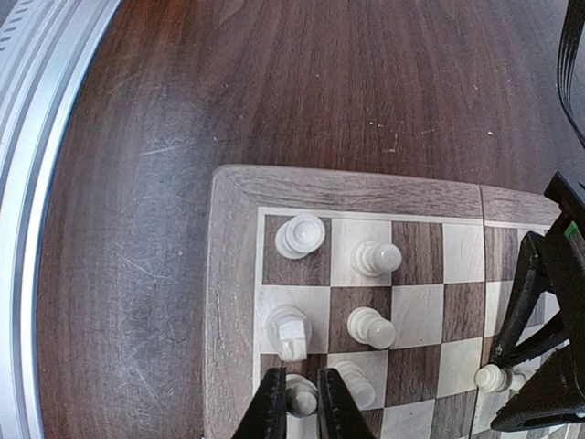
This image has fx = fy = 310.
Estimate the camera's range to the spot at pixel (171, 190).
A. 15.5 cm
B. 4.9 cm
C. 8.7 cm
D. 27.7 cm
A
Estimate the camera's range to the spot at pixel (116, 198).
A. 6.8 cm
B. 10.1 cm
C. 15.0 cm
C
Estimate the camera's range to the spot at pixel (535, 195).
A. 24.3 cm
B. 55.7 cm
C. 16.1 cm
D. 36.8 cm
C
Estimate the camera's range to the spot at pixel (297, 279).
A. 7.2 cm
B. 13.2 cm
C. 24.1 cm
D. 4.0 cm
B
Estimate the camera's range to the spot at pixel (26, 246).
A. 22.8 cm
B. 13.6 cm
B
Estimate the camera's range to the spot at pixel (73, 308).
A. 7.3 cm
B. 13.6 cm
B
